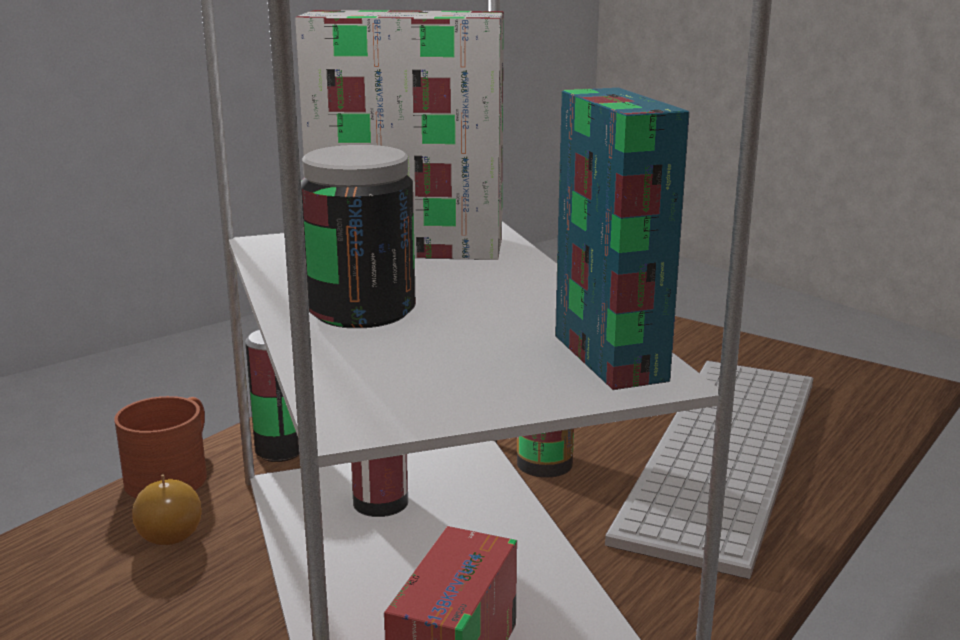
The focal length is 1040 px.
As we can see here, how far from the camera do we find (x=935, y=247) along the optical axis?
3.613 m

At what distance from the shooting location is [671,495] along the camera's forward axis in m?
1.001

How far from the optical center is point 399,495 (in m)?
0.984

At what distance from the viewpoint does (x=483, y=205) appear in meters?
0.885

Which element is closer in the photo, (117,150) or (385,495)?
(385,495)

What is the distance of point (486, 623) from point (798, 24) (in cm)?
353.2

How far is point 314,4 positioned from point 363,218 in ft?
10.404

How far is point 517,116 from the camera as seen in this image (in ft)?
14.511

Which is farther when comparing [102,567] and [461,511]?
[461,511]

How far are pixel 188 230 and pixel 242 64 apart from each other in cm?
59.7

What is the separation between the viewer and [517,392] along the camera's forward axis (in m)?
0.650

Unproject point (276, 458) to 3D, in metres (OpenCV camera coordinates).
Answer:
(-0.213, 0.145, 1.091)

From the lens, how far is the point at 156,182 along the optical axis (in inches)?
136.98

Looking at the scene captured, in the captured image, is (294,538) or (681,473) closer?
(294,538)

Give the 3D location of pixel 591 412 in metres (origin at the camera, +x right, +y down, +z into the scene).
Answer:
(0.067, 0.055, 0.624)

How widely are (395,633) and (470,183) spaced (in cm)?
37.1

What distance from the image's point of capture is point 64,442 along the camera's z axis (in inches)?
114.66

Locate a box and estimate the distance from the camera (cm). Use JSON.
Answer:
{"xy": [620, 232], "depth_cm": 61.5}
